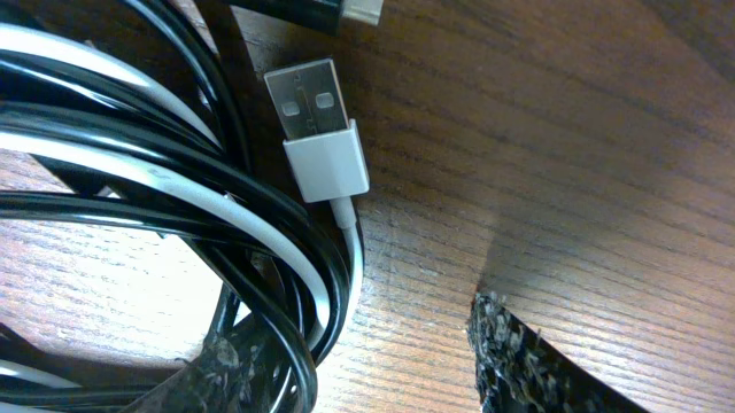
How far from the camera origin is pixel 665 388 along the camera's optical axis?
118mm

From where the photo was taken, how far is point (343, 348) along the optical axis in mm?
103

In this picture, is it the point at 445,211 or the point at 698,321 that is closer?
the point at 445,211

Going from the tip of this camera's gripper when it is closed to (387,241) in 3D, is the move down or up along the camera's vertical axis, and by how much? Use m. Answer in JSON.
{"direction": "up", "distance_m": 0.026}

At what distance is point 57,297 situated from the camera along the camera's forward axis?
0.294 feet

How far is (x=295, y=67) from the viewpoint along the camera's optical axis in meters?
0.063

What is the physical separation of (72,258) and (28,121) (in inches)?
1.65

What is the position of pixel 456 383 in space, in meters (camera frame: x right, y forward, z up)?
(0.028, 0.112, -0.054)

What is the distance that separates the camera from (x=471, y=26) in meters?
0.065

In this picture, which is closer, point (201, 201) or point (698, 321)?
point (201, 201)

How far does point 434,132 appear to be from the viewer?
7.4cm

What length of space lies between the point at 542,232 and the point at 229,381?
0.073 metres

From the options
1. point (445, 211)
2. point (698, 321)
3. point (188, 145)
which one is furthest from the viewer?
point (698, 321)

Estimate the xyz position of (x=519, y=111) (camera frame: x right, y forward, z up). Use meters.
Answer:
(0.030, 0.072, 0.018)

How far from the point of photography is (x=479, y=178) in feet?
0.260

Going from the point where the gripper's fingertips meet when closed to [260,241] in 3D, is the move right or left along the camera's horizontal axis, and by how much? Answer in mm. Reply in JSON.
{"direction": "left", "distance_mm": 20}

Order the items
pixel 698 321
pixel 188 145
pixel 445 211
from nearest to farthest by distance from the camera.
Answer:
pixel 188 145, pixel 445 211, pixel 698 321

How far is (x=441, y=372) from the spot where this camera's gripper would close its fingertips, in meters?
0.031

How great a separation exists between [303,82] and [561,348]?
0.101 m

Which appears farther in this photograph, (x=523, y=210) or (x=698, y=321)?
(x=698, y=321)

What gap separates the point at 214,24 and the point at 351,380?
0.097m

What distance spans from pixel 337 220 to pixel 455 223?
0.088 feet

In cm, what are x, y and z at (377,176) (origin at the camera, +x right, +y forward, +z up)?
(0.3, 7.8, 0.6)

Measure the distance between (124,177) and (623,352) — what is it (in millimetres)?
136

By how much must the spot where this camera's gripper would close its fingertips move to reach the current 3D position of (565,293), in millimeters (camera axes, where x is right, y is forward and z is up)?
(53, 1, 12)

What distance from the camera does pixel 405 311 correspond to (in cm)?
9.7

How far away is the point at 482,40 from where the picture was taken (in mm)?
66
